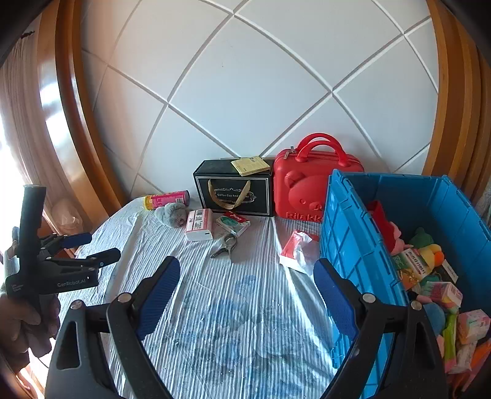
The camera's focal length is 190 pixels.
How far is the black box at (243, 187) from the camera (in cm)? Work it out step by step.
Actual size ≈ 27.7 cm
Opposite edges: (196, 187), (272, 188)
Size in the image = √((272 − 196)² + (188 − 187)²) = 76 px
Distance = focal length × actual size / size in the image = 190 × 27.7 / 76 = 69.2 cm
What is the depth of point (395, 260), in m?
0.284
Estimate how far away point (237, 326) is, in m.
0.409
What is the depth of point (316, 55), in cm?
41.7
